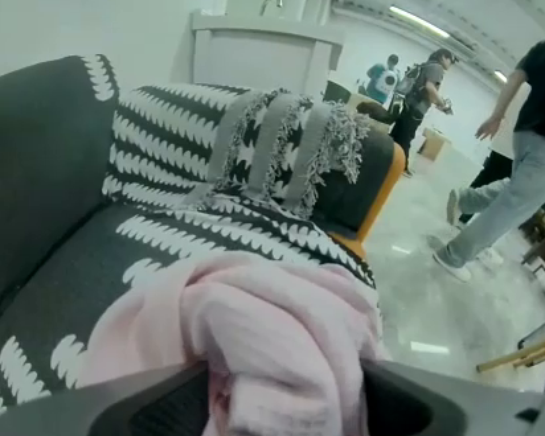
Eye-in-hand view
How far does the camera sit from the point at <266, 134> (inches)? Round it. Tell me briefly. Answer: The point at <266, 134> has a depth from the camera of 12 in.
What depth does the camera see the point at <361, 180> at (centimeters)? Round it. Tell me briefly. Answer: The estimated depth of the point at <361, 180> from the camera is 32 cm.
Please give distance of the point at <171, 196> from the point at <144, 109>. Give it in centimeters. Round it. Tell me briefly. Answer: Between the point at <171, 196> and the point at <144, 109>, the distance is 18 cm.
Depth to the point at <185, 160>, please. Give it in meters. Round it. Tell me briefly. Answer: Relative to the camera, the point at <185, 160> sits at a depth of 0.36 m.
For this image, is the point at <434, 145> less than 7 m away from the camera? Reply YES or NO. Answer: YES
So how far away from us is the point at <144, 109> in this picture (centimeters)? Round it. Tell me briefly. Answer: The point at <144, 109> sits 34 cm from the camera.
